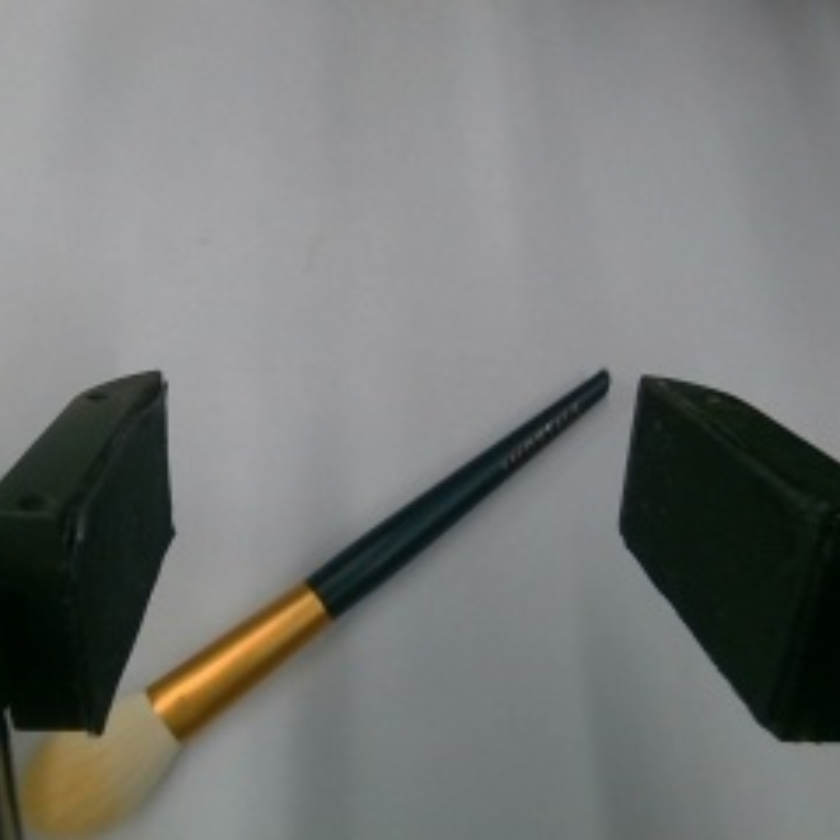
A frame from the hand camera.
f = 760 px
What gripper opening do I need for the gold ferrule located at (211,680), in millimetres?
About 13 millimetres, judging by the image.
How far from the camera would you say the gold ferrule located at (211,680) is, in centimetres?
Roughly 18.0 centimetres from the viewpoint.
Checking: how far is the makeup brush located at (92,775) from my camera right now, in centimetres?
Depth: 16.8 centimetres.
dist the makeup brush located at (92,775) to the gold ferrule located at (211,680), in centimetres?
3.2 centimetres or so.
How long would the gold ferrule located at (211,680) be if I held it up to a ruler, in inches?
1.8 inches or so.
